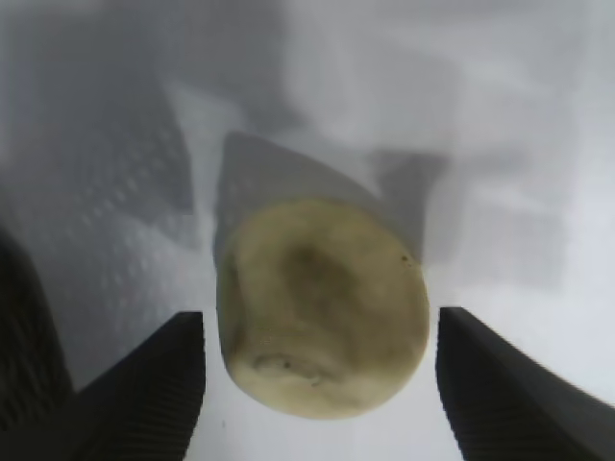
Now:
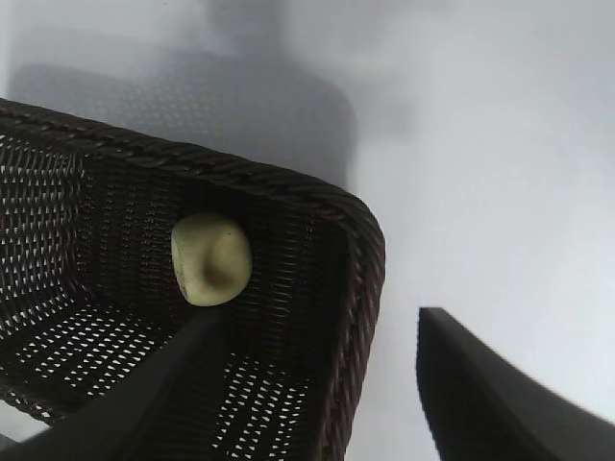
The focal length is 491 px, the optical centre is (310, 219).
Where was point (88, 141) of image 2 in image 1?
out of view
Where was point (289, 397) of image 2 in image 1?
out of view
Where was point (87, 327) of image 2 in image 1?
out of view
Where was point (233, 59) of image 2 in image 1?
out of view
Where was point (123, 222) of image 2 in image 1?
out of view
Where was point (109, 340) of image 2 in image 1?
out of view
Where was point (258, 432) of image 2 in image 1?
out of view
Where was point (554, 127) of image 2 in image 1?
out of view
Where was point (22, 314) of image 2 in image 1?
out of view
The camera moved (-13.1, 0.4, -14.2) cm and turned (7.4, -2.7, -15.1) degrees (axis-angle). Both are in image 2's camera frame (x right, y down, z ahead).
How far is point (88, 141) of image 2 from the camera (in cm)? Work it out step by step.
Same point in image 1: out of view, so can't triangulate
Depth ≈ 26.8 cm
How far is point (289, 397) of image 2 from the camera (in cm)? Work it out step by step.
Same point in image 1: out of view, so can't triangulate
Depth ≈ 33.5 cm
